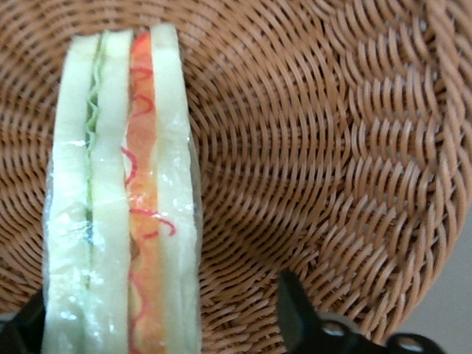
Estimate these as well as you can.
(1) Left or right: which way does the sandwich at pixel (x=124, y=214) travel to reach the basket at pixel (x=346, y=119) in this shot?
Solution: Right.
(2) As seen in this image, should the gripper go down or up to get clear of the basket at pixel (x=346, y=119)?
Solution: Down.
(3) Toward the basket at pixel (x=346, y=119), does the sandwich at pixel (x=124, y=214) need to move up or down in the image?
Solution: Up.
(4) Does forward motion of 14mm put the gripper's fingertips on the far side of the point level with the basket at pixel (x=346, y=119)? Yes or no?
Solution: No.
